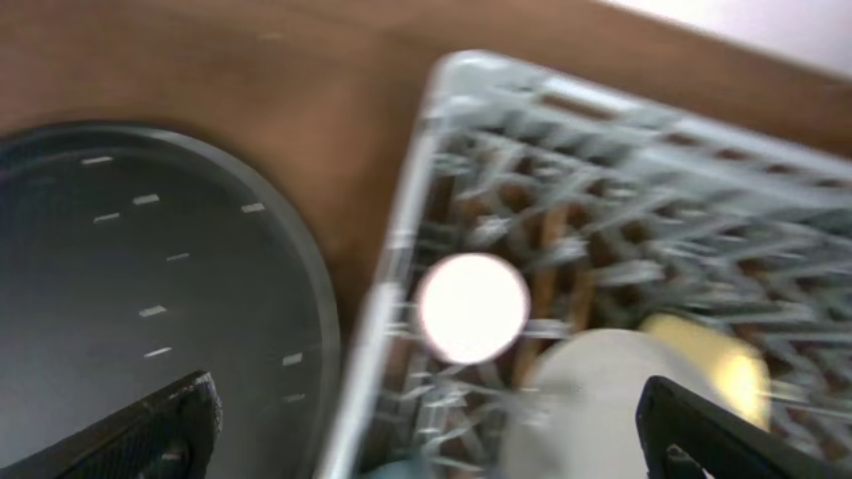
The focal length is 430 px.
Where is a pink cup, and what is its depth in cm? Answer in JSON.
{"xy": [469, 306], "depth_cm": 24.7}
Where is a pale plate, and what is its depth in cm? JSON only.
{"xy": [599, 401], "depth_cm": 28.4}
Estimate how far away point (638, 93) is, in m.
0.415
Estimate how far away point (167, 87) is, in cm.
37.0
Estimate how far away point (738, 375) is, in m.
0.312
